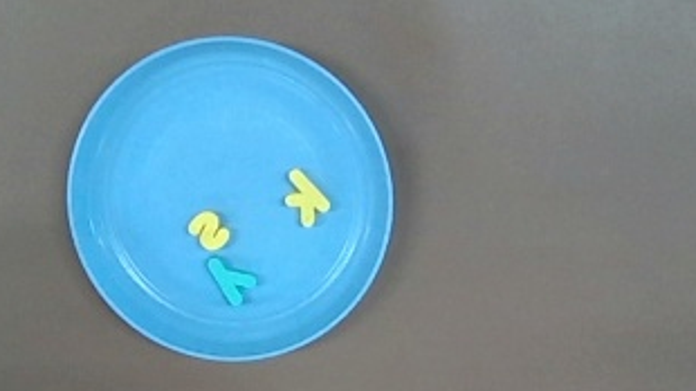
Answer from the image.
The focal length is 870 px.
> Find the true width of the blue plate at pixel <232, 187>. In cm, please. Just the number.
19.7
